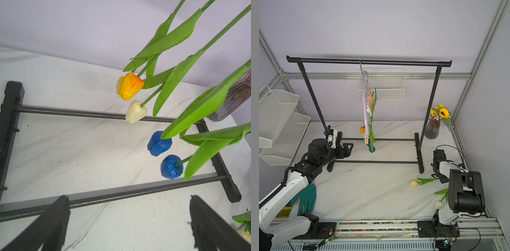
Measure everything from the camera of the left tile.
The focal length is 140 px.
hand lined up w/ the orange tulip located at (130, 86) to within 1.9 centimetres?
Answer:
no
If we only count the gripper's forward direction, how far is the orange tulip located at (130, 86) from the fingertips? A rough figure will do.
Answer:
The orange tulip located at (130, 86) is 6 inches ahead.
